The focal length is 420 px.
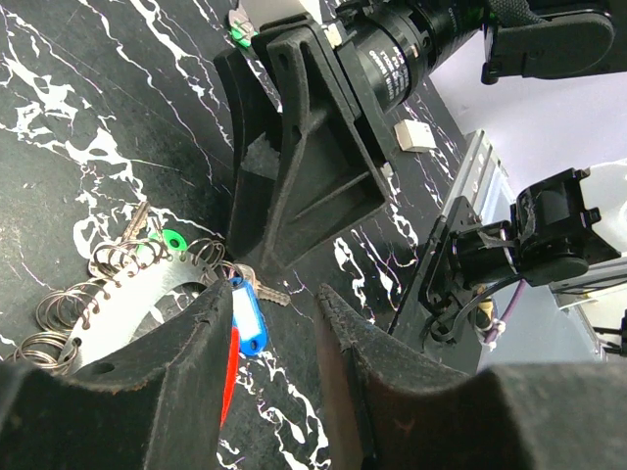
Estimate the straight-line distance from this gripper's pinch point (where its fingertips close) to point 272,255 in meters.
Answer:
0.074

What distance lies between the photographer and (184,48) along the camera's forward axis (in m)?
0.288

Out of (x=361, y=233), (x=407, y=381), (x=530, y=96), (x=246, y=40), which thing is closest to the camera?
(x=407, y=381)

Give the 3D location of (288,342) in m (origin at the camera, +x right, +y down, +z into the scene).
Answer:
(-0.017, 0.071, 0.281)

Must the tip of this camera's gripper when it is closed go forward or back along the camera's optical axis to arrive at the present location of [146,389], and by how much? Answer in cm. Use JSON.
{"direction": "back", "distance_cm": 9.4}

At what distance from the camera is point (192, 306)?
112mm

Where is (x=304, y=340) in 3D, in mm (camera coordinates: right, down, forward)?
(-7, 73, 292)

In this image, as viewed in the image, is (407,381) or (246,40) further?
(246,40)

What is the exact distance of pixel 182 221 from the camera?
24.7 cm

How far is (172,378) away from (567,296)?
0.811 meters

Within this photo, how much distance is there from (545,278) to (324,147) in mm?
306

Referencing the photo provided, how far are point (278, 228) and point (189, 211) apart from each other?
0.067 metres

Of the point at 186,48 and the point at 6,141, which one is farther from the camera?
the point at 186,48

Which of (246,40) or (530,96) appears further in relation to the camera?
(530,96)

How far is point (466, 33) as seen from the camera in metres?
0.260

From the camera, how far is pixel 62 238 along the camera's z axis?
194mm

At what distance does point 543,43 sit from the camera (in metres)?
0.228

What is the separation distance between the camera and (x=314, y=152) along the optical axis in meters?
0.216

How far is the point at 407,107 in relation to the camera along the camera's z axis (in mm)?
527

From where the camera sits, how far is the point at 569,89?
0.609m

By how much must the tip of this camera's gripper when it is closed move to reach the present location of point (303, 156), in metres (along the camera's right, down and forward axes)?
(0.010, -0.058, 0.064)

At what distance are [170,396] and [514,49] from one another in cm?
24.5

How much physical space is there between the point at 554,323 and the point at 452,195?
0.316 meters

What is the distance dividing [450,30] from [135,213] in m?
0.204

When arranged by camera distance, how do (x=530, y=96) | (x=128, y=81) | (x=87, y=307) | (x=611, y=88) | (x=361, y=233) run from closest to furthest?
(x=87, y=307), (x=128, y=81), (x=361, y=233), (x=611, y=88), (x=530, y=96)

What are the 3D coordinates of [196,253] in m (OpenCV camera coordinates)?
(-0.070, 0.011, 0.247)

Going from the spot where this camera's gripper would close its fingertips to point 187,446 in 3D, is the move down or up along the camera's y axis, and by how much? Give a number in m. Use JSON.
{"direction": "down", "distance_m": 0.021}
